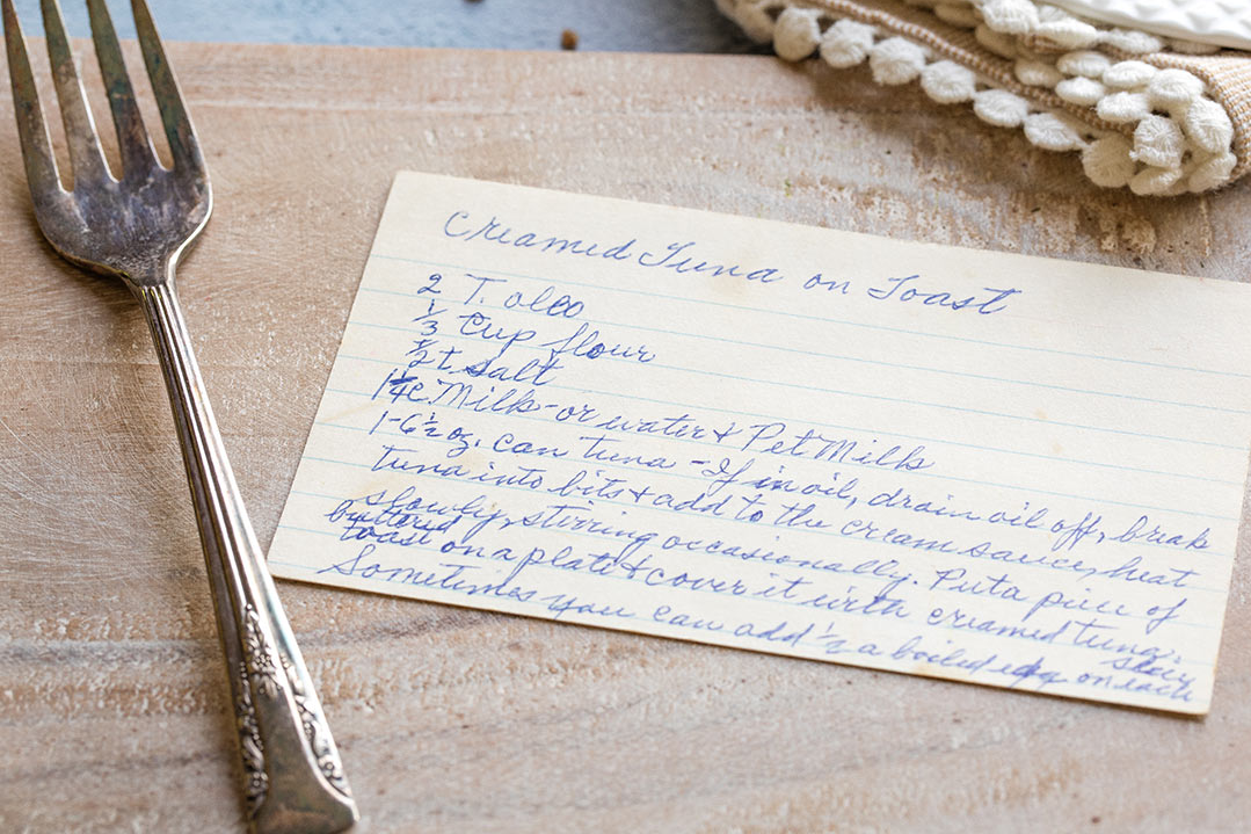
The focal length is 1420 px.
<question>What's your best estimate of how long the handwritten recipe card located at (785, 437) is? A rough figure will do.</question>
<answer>13 cm</answer>
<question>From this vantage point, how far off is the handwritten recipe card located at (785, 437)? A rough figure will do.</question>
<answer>20 cm</answer>
